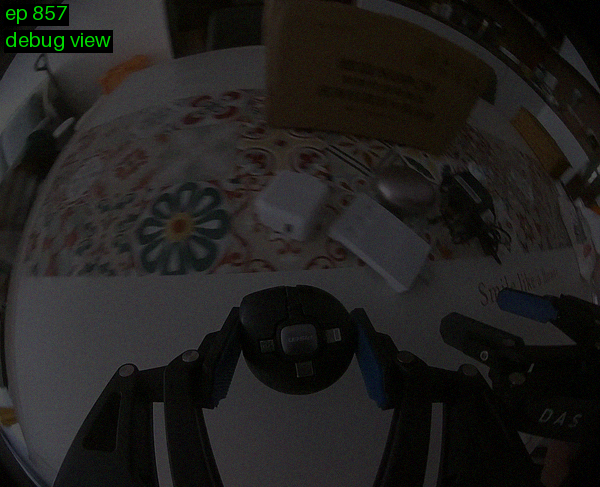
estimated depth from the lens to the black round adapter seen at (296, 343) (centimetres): 9.0
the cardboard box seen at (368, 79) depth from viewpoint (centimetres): 16.2
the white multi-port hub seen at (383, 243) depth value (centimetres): 16.6
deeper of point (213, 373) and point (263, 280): point (263, 280)
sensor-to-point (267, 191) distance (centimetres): 16.2
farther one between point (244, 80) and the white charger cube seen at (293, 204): point (244, 80)
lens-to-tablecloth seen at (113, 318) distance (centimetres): 13.9
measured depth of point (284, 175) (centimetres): 16.9
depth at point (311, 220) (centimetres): 15.8
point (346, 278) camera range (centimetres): 17.0
